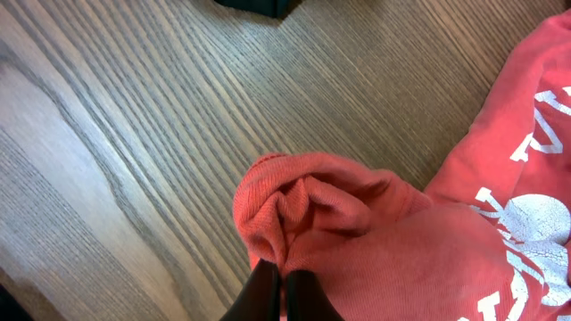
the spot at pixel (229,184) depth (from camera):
0.198 metres
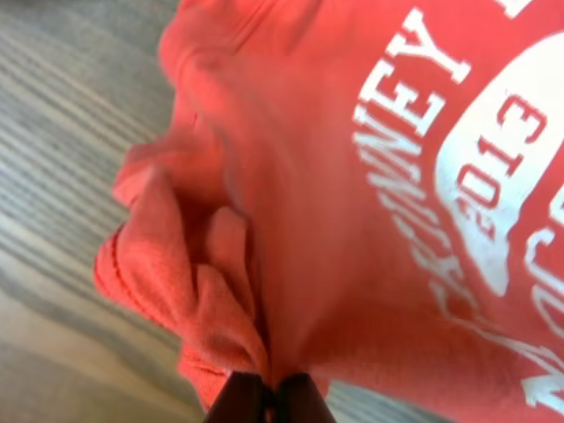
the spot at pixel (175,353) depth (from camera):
0.257 metres
